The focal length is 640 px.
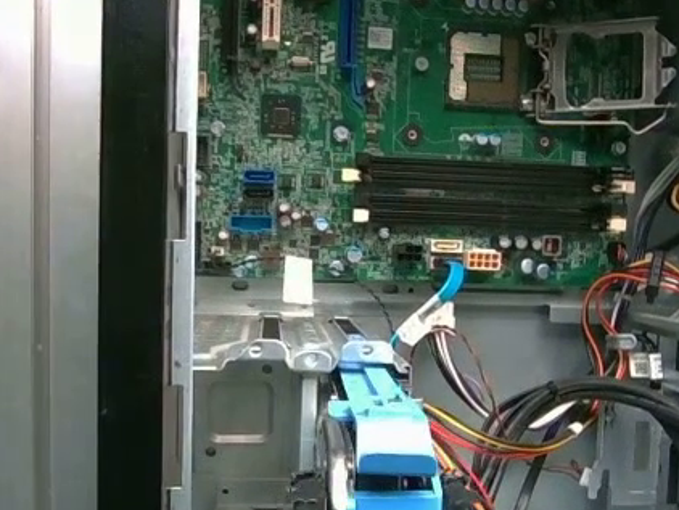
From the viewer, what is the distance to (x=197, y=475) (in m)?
0.355

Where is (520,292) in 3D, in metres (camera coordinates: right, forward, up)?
(0.105, 0.372, -0.022)

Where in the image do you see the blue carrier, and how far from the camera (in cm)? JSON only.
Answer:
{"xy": [388, 501], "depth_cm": 13.5}

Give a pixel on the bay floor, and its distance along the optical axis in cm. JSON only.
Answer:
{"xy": [240, 419], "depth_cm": 36.0}

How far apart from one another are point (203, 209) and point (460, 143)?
0.476ft

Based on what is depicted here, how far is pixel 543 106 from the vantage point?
356mm

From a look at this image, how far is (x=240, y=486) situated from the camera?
0.360 metres

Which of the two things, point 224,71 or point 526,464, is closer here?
point 224,71

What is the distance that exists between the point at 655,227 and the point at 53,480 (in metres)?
0.377

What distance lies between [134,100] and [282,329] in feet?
0.426

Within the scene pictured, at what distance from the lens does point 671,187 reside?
35.1 centimetres

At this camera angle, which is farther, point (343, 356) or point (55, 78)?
point (55, 78)

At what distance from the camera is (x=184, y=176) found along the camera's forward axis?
0.190 meters

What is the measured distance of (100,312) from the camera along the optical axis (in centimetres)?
18.2

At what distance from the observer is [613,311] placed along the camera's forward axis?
13.87 inches

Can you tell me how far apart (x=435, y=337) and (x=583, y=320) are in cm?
8.2

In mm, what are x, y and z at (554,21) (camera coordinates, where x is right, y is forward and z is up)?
(119, 356, 129)

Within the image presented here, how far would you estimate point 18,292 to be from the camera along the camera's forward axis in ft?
1.133
